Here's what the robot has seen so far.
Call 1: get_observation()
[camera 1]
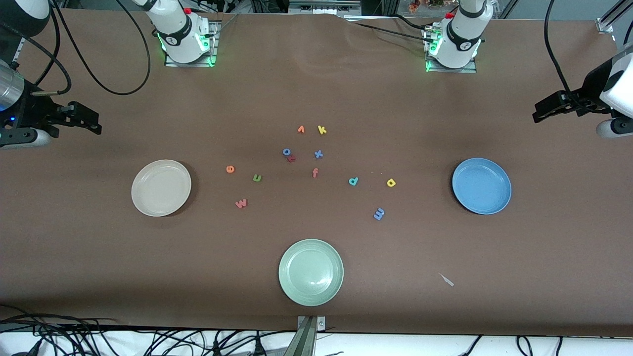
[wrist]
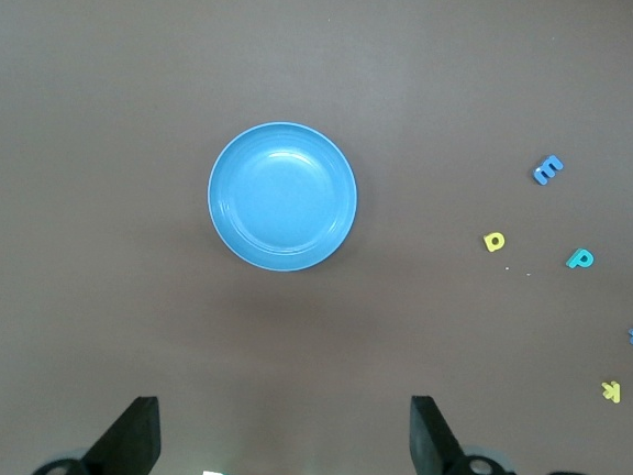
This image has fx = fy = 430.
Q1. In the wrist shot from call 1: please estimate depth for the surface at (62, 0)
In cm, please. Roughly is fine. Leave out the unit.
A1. 54

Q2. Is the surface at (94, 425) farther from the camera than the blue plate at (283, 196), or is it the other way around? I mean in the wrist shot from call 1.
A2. surface at (94, 425)

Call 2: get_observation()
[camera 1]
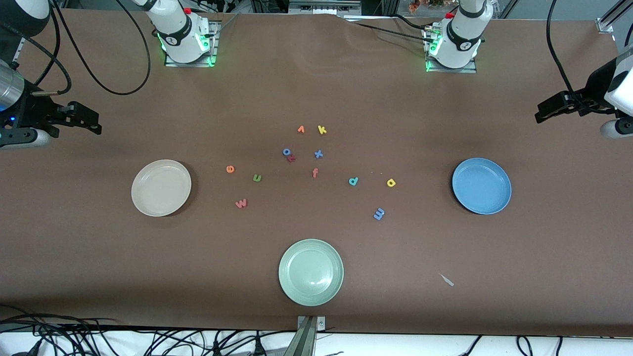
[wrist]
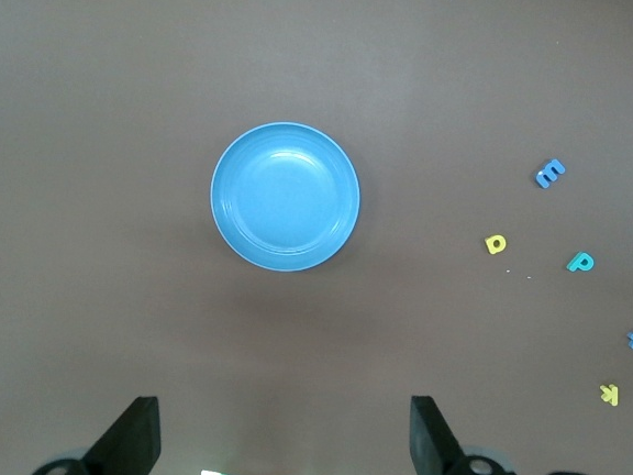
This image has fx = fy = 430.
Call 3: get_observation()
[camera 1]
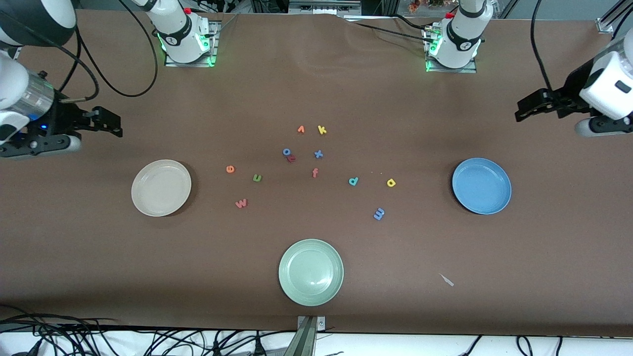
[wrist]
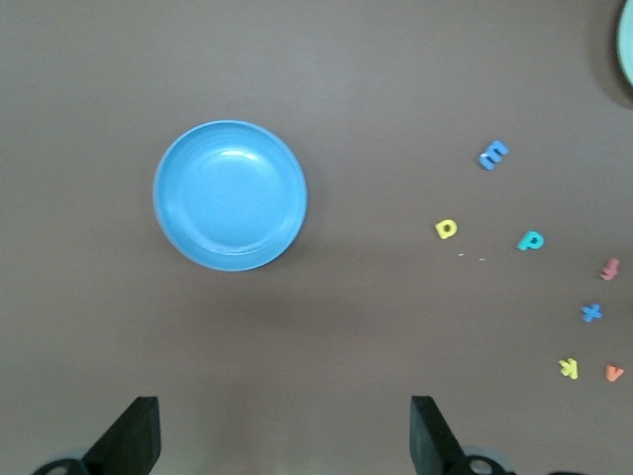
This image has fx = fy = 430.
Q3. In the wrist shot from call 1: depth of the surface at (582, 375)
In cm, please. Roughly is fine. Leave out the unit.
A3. 64

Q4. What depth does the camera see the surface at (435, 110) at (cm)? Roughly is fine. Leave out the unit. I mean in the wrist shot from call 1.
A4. 56

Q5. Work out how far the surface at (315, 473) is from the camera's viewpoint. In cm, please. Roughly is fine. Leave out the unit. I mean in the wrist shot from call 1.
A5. 68

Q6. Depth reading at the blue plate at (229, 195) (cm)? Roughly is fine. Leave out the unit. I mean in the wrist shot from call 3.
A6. 57

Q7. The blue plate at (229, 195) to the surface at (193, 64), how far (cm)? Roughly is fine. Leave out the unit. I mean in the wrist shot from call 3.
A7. 17

